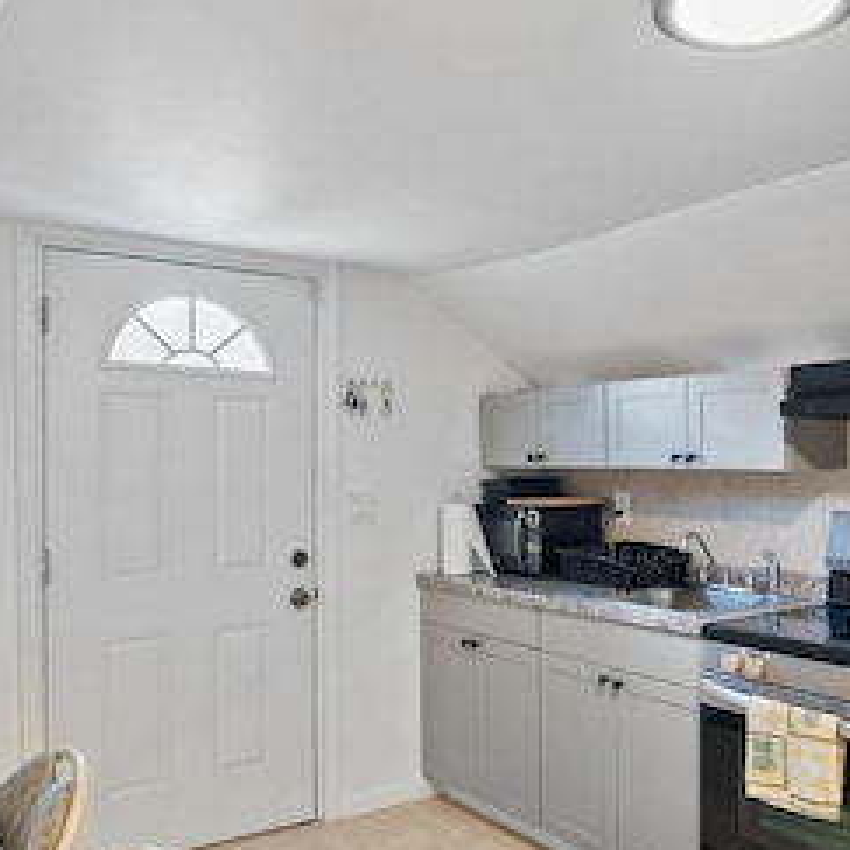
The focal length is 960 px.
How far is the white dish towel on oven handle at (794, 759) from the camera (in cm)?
243.8
